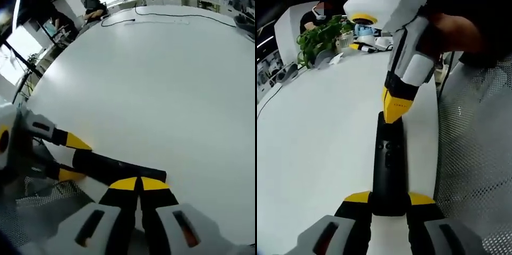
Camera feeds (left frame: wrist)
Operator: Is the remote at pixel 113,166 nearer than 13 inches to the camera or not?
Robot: yes
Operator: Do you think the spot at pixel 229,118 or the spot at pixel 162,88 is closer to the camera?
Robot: Between the spot at pixel 229,118 and the spot at pixel 162,88, the one closer to the camera is the spot at pixel 229,118.
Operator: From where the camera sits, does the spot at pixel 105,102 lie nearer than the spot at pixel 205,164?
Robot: no
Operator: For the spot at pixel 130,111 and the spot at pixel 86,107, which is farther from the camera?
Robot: Of the spot at pixel 130,111 and the spot at pixel 86,107, the one farther from the camera is the spot at pixel 86,107.
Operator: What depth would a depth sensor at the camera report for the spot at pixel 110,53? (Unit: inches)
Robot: The camera sees the spot at pixel 110,53 at a depth of 10.7 inches.
